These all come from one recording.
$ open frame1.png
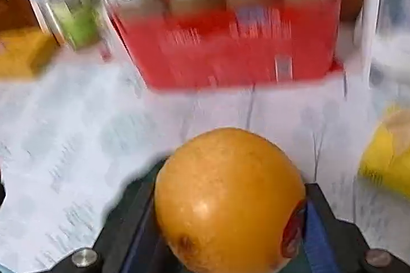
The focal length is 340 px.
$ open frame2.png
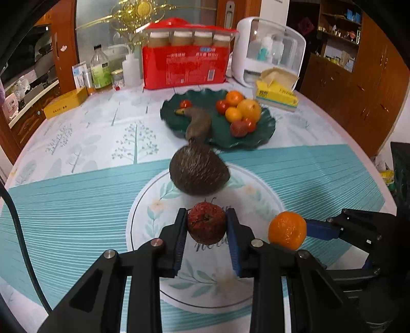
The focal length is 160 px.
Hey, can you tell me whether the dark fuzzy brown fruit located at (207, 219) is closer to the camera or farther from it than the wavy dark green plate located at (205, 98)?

closer

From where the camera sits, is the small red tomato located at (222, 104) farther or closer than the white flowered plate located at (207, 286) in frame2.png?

farther

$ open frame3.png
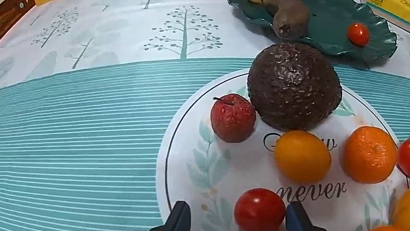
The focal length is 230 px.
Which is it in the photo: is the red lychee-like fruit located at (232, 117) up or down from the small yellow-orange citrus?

up

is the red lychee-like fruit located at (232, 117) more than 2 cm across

yes

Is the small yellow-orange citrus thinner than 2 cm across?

no

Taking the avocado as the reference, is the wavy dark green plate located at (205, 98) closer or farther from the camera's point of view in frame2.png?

farther

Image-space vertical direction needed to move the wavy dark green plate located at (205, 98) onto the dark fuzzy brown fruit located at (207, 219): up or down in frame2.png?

down

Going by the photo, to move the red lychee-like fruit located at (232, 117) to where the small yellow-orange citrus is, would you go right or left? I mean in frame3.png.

right

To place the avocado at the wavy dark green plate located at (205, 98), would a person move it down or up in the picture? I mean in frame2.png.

up

